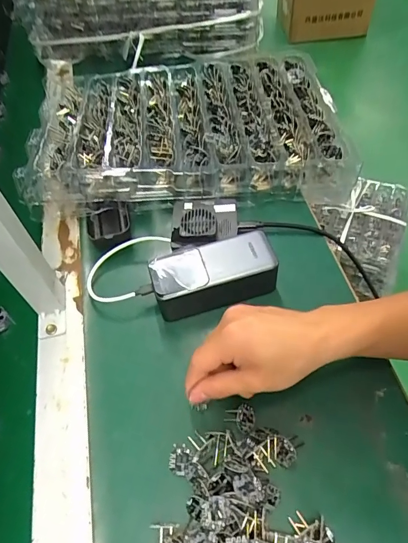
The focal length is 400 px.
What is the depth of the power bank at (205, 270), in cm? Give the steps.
Edge pixels: (153, 292), (275, 256)
Physical span ≈ 13.8 cm
Apparent span = sqrt((275 - 153)^2 + (292 - 256)^2) = 127 px
Distance = focal length * physical span / apparent span = 400 * 13.8 / 127 = 43.5 cm
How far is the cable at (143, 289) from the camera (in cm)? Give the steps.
Edge pixels: (90, 297), (170, 239)
Physical span ≈ 11.5 cm
Apparent span = sqrt((170 - 90)^2 + (297 - 239)^2) = 99 px
Distance = focal length * physical span / apparent span = 400 * 11.5 / 99 = 46.5 cm
